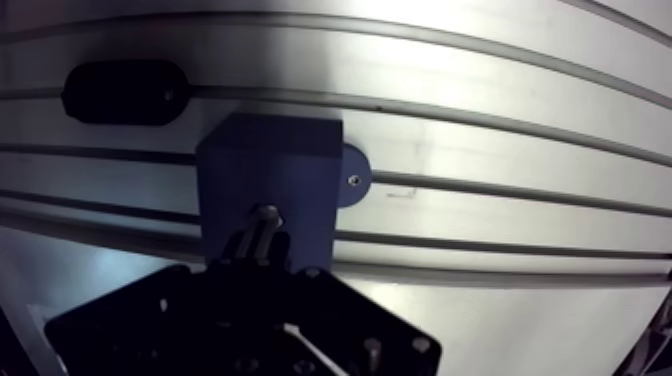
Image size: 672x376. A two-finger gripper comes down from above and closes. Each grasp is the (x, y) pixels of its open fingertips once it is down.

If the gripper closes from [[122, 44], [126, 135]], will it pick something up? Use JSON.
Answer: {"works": true}

